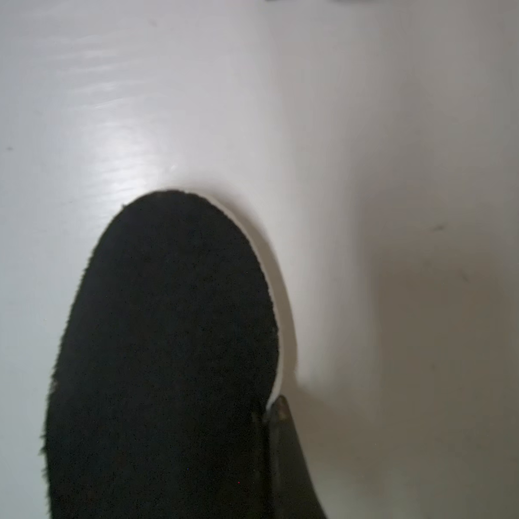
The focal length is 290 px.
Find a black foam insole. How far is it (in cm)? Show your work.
Position in the image: (166, 366)
Edge pixels: (61, 344), (272, 386)
Apparent size = sqrt((272 - 61)^2 + (386 - 344)^2) = 215 px
Actual size: about 6.8 cm
Distance = focal length * actual size / apparent size = 290 * 6.8 / 215 = 9.2 cm
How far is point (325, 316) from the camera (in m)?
0.10
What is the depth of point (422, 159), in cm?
9.7
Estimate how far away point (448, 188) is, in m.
0.10
